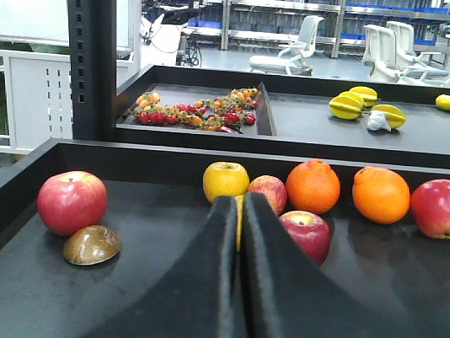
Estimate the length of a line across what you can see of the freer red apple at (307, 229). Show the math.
True size ~ 7.1 cm
Edges: (290, 212), (328, 250)
Apparent size = sqrt((328 - 290)**2 + (250 - 212)**2) = 54 px
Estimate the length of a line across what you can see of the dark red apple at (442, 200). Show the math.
True size ~ 9.3 cm
Edges: (442, 179), (442, 238)
Apparent size = 238 - 179 = 59 px
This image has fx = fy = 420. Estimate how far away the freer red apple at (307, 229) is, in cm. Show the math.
Distance = focal length * true size / apparent size = 420 * 7.1 / 54 = 55.2 cm
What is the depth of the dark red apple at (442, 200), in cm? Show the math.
Distance = focal length * true size / apparent size = 420 * 9.3 / 59 = 66.2 cm
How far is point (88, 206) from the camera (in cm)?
57.9
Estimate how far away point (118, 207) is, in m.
0.688
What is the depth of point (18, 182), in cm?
63.5
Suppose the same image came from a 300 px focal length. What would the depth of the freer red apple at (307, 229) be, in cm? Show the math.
Distance = focal length * true size / apparent size = 300 * 7.1 / 54 = 39.4 cm
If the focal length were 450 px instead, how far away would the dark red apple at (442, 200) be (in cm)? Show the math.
Distance = focal length * true size / apparent size = 450 * 9.3 / 59 = 70.9 cm
